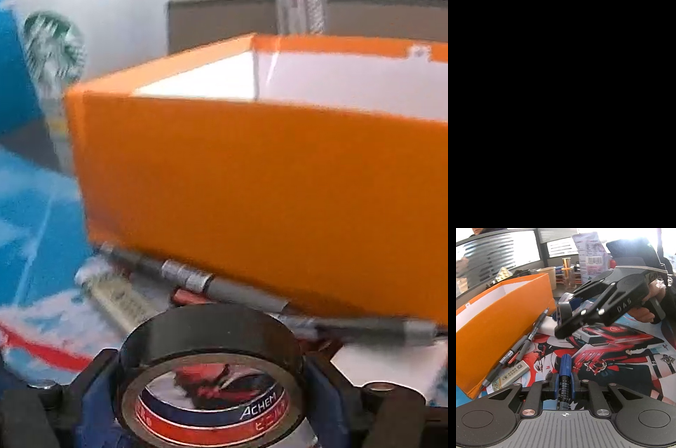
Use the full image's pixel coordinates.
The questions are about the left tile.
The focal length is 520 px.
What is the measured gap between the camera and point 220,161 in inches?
8.80

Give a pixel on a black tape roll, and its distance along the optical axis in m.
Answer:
(211, 337), 0.120 m

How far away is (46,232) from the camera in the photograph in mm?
356

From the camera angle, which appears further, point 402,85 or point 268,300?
point 402,85

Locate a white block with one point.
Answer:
(397, 369)

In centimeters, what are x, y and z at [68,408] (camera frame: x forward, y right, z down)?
(10.1, -3.2, 3.8)

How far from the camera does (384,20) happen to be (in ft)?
1.541

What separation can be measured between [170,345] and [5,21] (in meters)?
0.622

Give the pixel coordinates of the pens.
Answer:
(228, 292)

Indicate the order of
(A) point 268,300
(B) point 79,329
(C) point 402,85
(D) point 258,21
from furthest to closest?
(D) point 258,21
(C) point 402,85
(B) point 79,329
(A) point 268,300

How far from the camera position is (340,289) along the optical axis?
0.698 ft

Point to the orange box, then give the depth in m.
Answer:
(369, 207), 0.190 m

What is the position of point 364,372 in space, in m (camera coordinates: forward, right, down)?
(0.178, 0.050, 0.053)

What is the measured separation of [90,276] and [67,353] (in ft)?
0.184

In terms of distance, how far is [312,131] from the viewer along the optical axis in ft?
0.627

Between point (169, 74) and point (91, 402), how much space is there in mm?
271

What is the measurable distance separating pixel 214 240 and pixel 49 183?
9.74 inches

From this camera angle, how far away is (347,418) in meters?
0.098

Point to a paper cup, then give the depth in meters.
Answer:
(49, 39), 0.392 meters

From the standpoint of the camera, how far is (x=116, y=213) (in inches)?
11.34

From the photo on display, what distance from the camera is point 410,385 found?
0.560 ft

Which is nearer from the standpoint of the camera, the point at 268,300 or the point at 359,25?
the point at 268,300
